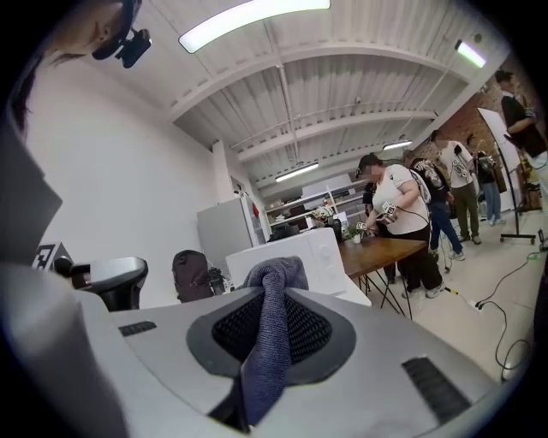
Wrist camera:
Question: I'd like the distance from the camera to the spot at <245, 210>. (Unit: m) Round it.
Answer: Depth: 1.15 m.

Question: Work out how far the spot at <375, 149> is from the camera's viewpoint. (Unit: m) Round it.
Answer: About 3.27 m from the camera.

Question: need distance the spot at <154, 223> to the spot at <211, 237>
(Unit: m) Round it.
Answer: Straight line: 0.51 m.

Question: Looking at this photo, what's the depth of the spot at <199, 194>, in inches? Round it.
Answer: It's about 57 in away.

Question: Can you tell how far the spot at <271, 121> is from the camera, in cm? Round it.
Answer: 193 cm or so.

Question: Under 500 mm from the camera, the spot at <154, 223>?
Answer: No.

